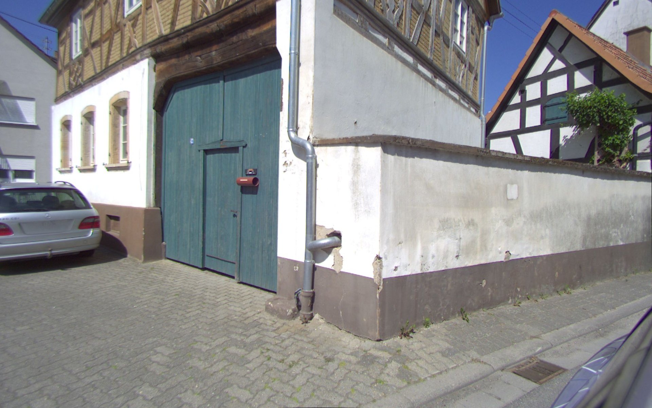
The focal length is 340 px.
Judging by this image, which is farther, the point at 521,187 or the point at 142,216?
the point at 142,216

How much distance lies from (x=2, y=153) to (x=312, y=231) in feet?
63.5

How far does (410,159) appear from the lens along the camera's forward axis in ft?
11.6

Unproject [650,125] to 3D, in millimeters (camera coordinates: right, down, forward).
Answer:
(7319, -1597, 7499)

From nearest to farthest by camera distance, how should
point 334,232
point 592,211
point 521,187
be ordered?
point 334,232
point 521,187
point 592,211

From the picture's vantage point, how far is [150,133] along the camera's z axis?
21.7 feet

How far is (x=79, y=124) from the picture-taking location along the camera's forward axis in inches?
360

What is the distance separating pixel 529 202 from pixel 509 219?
0.53 m

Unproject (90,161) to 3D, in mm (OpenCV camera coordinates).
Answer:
(-6138, -994, 8962)

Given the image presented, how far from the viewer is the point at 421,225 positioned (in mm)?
3580

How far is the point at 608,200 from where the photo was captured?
5.88m

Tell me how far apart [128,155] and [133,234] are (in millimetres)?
1622

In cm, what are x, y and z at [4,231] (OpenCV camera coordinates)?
(-500, 48, 532)

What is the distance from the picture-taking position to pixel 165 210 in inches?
265

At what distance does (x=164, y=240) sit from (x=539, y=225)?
6.54m

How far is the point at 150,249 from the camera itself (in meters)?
6.50

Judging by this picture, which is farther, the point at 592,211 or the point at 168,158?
the point at 168,158

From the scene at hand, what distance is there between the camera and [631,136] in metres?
7.75

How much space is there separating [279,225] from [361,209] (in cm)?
126

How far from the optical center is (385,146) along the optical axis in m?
3.33

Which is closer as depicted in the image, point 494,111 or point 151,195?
point 151,195

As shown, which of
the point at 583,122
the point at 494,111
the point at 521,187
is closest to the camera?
the point at 521,187

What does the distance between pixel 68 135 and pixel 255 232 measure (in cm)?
882
